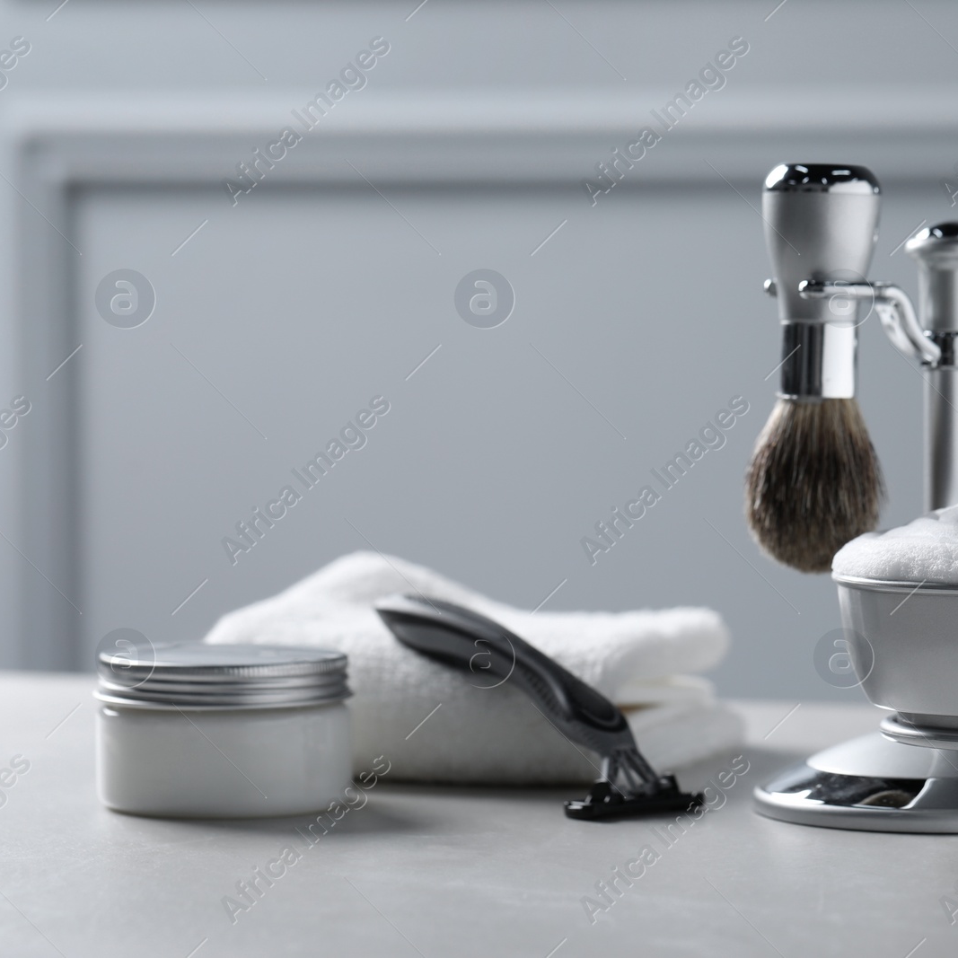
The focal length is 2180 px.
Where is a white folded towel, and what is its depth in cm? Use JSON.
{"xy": [504, 711], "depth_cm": 62.4}
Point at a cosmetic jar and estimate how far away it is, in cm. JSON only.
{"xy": [223, 730], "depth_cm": 57.3}
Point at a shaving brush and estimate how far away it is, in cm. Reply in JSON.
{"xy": [817, 371], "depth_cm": 58.7}
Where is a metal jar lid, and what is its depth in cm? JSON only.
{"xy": [219, 677], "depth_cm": 57.1}
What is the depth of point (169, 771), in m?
0.580
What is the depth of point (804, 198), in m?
0.584
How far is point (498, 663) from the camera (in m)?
0.617
